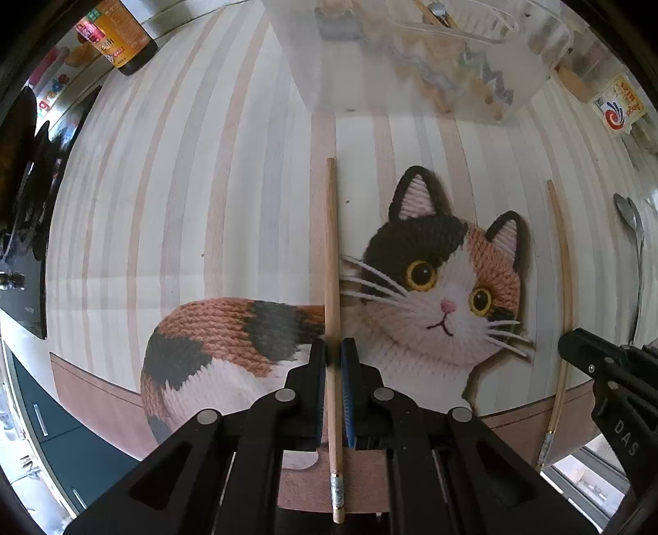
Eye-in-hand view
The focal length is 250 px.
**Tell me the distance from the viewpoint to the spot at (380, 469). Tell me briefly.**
About 12.2 centimetres.

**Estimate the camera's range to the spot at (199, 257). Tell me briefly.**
About 13.8 centimetres.

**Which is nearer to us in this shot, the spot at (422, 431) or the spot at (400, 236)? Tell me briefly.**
The closer one is the spot at (422, 431).

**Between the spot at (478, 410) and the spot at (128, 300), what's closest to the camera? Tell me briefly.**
The spot at (478, 410) sits closer.

